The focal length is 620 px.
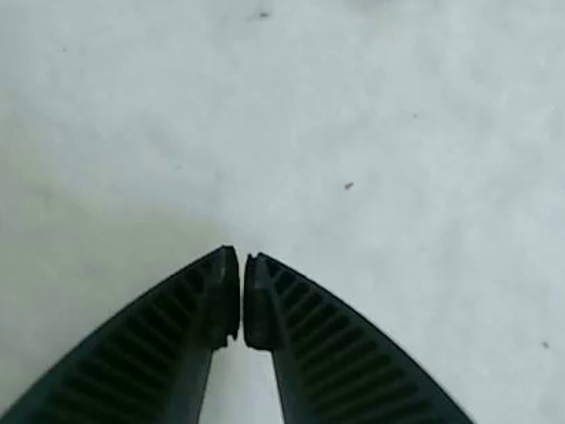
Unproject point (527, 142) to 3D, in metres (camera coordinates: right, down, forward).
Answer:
(0.070, -0.020, 0.176)

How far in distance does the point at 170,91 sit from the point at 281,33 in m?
0.035

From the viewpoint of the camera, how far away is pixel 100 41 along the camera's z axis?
0.558 feet

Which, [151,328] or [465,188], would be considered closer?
[151,328]

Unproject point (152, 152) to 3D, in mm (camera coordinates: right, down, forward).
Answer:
(-35, -16, 168)

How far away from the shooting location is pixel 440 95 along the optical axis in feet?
0.576

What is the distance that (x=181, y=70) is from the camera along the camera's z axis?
17.0 centimetres

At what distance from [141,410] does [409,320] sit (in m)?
0.092

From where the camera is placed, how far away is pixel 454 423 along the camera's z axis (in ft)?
0.290

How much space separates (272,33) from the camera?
17.3cm

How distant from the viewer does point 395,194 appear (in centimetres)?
17.1

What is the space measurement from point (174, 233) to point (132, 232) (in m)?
0.011

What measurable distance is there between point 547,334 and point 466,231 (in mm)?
35

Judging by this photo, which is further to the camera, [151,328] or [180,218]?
[180,218]

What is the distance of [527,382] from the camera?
16.8 centimetres

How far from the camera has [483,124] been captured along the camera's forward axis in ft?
0.576

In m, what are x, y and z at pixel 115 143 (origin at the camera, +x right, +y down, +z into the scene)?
(-0.045, -0.019, 0.167)

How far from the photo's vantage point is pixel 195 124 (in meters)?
0.169

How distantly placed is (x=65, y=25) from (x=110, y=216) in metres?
0.054

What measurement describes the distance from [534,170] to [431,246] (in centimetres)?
3.7
